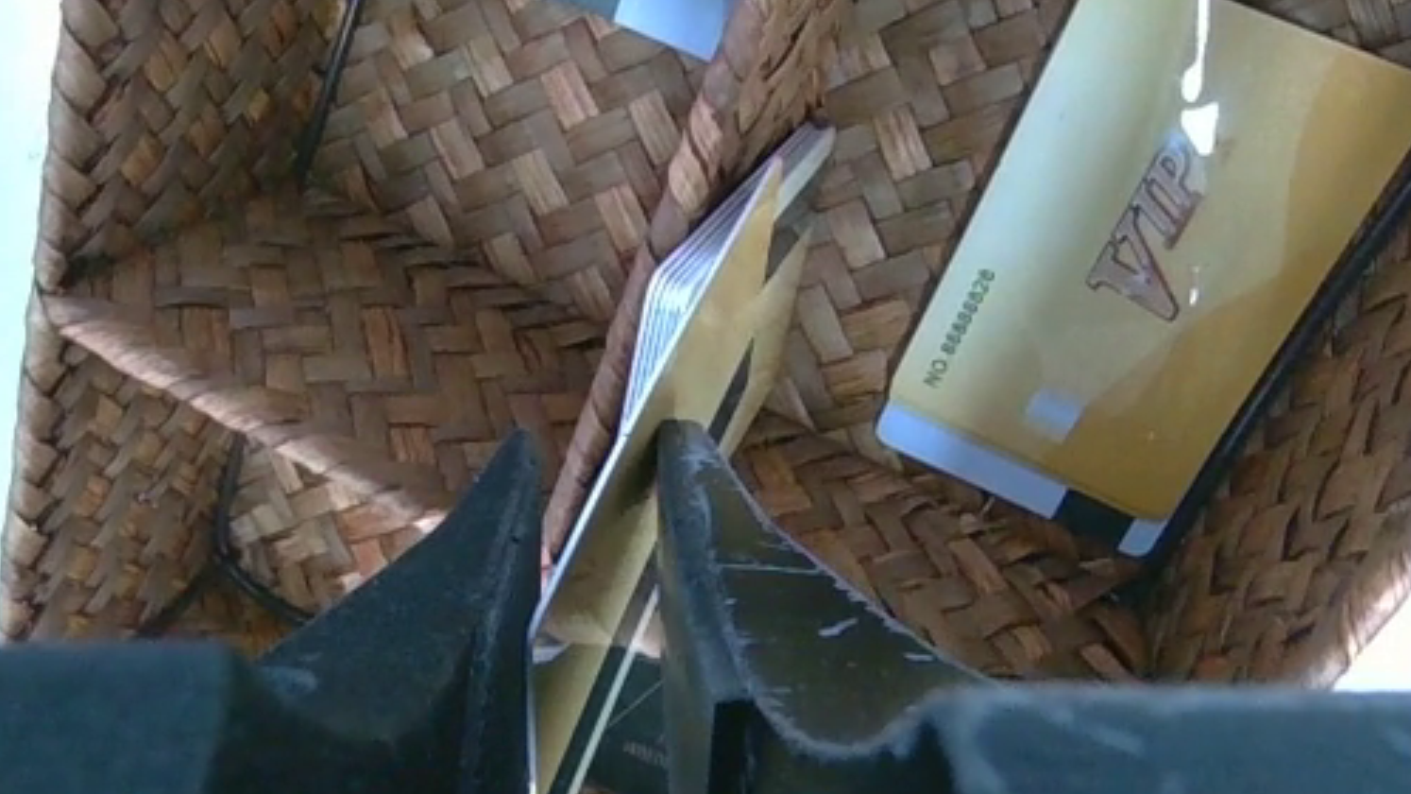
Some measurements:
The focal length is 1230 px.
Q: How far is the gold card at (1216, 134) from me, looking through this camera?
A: 19.8 centimetres
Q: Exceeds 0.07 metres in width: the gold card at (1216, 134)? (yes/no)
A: no
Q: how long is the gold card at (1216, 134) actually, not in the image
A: 9.6 centimetres
